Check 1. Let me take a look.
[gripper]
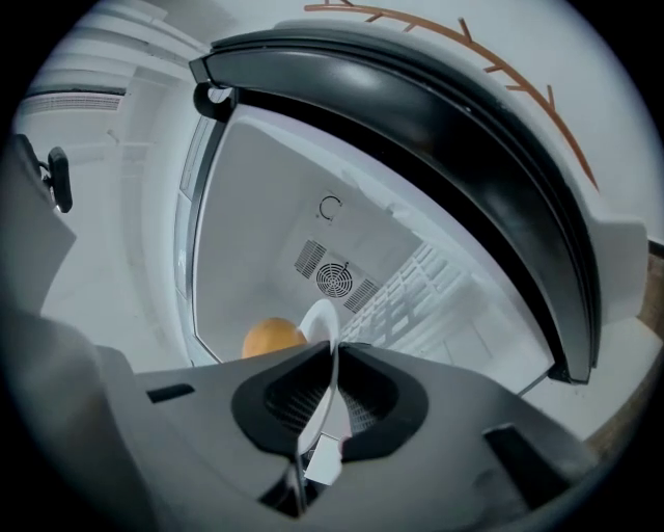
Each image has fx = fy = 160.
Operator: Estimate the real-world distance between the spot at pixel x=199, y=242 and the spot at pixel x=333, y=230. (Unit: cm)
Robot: ~22 centimeters
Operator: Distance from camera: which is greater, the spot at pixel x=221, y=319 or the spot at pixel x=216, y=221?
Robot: the spot at pixel x=221, y=319
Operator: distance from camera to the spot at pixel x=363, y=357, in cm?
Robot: ~8 centimeters
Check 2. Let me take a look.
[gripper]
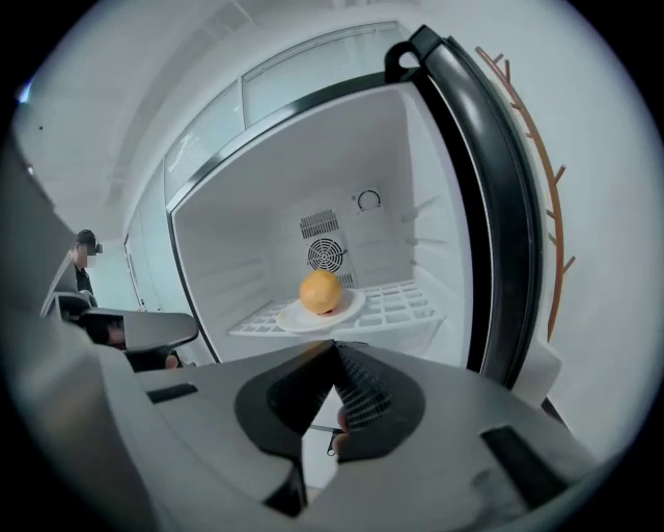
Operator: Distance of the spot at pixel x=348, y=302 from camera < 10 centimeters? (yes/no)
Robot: no
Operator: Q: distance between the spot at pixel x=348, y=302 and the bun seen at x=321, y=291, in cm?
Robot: ~6 centimeters
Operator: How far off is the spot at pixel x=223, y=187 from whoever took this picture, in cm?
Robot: ~18 centimeters
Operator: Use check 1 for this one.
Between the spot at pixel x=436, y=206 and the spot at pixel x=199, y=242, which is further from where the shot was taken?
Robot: the spot at pixel x=199, y=242
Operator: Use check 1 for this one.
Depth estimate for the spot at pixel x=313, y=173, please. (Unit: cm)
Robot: ~26 centimeters
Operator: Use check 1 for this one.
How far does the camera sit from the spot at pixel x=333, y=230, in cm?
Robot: ~30 centimeters
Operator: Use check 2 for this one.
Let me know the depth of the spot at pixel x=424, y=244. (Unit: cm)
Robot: ~19 centimeters
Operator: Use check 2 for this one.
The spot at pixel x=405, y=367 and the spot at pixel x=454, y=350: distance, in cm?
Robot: ~12 centimeters
